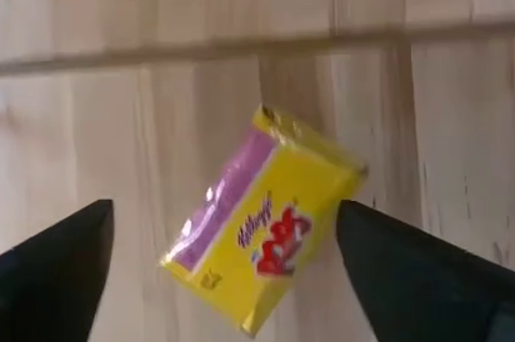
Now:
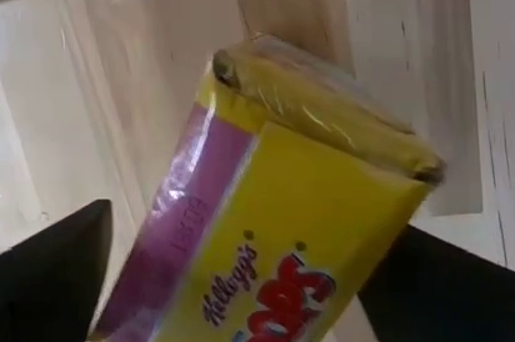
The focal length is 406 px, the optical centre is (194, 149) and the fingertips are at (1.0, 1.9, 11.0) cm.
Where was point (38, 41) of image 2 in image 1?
[111, 104]
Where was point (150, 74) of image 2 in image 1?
[188, 137]
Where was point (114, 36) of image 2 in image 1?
[169, 109]
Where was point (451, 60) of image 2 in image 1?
[403, 155]
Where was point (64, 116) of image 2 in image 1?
[116, 159]
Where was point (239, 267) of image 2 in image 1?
[262, 212]
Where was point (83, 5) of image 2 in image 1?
[150, 85]
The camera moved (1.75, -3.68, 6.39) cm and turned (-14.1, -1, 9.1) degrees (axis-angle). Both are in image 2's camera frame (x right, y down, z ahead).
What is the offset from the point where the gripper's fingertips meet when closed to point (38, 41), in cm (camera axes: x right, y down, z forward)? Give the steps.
In image 1: (111, 104)
Lens distortion: small
Without the rotation = (111, 104) rotated by (14.1, 1, -9.1) degrees = (99, 13)
Shift in x = 99 - 38 = 61 px
Pixels from centre = 99 - 194 = -95 px
Depth = (focal length · move right - pixels from centre · move ahead) / shift = (406 · 1.75 - (-95) · 6.39) / 61 = (710.5 - (-607.05)) / 61 = 1317.55 / 61 = 21.6 cm
Right of the camera = (x - centre x) · depth / focal length = (38 - 194) · 21.6 / 406 = -8.3 cm
Down from the camera = (y - centre y) · depth / focal length = (41 - 149) · 21.6 / 406 = -5.7 cm
From the fingertips = (right, down, depth) - fingertips = (-8.3, -5.7, 21.6) - (1.0, 1.9, 11.0) = (-9.3, -7.6, 10.6) cm
Is that point where the fingertips would close? no
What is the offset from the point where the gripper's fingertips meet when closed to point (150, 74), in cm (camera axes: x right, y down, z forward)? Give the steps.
In image 1: (188, 137)
Lens distortion: small
Without the rotation = (188, 137) rotated by (14.1, 1, -9.1) degrees = (185, 35)
Shift in y = 35 - 74 = -39 px
Pixels from centre = 35 - 149 = -114 px
Depth = (focal length · move down - pixels from centre · move ahead) / shift = (406 · (-3.68) - (-114) · 6.39) / (-39) = (-1494.08 - (-728.46)) / (-39) = -765.62 / (-39) = 19.6 cm
Right of the camera = (x - centre x) · depth / focal length = (150 - 194) · 19.6 / 406 = -2.1 cm
Down from the camera = (y - centre y) · depth / focal length = (74 - 149) · 19.6 / 406 = -3.6 cm
From the fingertips = (right, down, depth) - fingertips = (-2.1, -3.6, 19.6) - (1.0, 1.9, 11.0) = (-3.1, -5.5, 8.6) cm
Is that point where the fingertips would close? no
